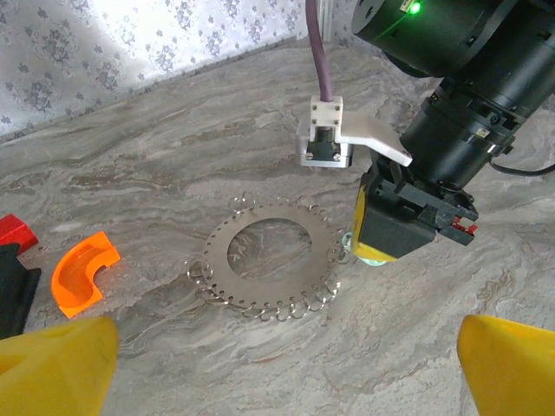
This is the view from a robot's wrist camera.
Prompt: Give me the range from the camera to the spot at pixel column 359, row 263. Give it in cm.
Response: 33.9

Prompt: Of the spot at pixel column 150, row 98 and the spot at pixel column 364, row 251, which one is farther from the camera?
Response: spot at pixel column 150, row 98

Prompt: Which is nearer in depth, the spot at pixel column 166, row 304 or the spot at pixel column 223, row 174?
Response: spot at pixel column 166, row 304

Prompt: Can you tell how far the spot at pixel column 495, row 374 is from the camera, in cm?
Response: 7.8

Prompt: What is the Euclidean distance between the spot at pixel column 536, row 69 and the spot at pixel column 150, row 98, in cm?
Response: 58.4

